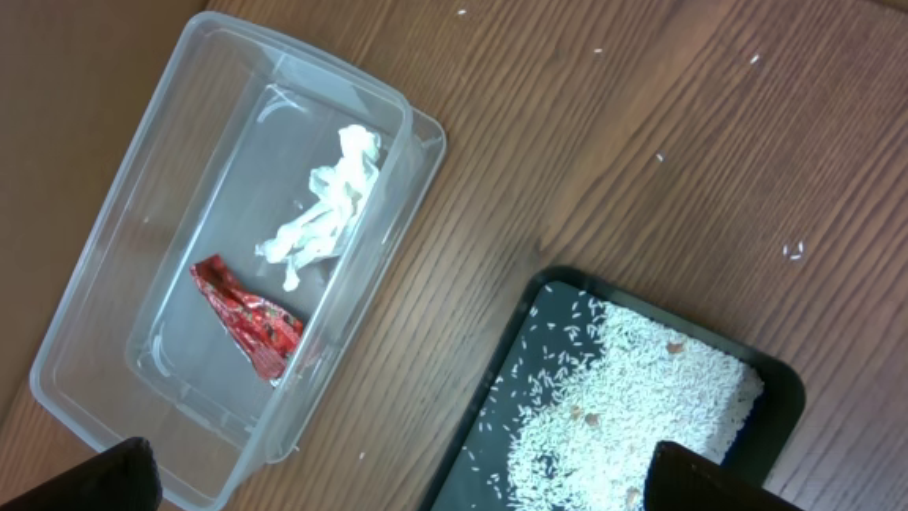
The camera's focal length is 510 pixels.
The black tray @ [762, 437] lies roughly 36.2 cm from the fingertips.
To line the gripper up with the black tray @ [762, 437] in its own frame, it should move 24.8 cm right and 17.1 cm down.
